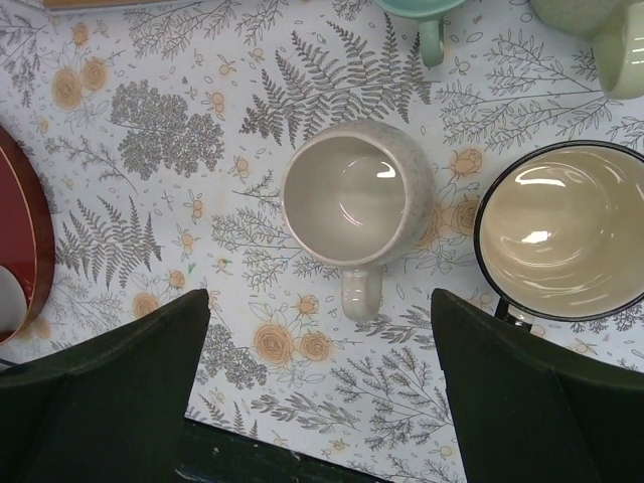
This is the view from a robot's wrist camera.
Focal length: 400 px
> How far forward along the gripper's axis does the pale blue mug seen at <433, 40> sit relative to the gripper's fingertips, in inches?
The pale blue mug seen at <433, 40> is 6.1 inches ahead.
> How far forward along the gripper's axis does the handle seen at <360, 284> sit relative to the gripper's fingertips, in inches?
The handle seen at <360, 284> is 2.2 inches ahead.
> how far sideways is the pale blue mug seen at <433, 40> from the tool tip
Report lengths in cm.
From here, 6.4 centimetres to the right.
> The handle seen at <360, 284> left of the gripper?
nope
